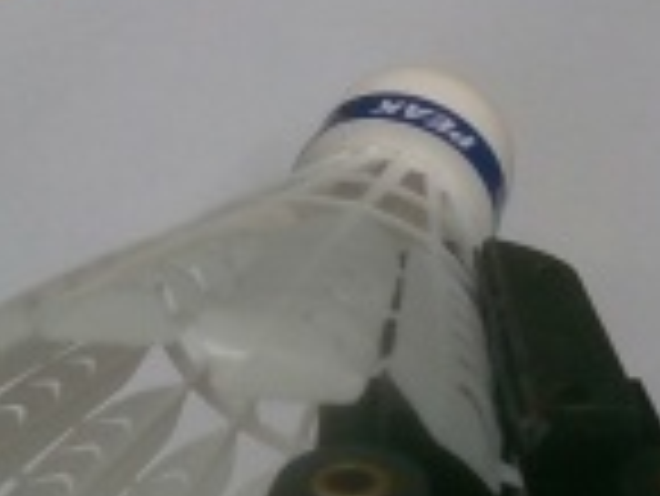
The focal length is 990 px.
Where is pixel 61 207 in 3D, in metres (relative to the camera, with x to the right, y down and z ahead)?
(-0.105, -0.016, 0.393)

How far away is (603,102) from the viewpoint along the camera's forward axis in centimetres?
46.8

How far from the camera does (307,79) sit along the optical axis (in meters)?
0.443

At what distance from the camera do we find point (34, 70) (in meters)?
0.418

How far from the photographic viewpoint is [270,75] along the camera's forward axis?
440 millimetres

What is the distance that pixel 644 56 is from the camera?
48.7 centimetres

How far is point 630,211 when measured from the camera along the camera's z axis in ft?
1.452

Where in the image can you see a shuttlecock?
(320, 266)

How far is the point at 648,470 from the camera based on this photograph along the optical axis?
2.83 inches

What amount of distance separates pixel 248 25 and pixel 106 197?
109 mm

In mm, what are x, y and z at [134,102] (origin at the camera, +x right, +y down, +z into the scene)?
(-82, -61, 420)

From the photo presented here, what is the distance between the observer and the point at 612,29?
49.1cm

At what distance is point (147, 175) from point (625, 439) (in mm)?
346
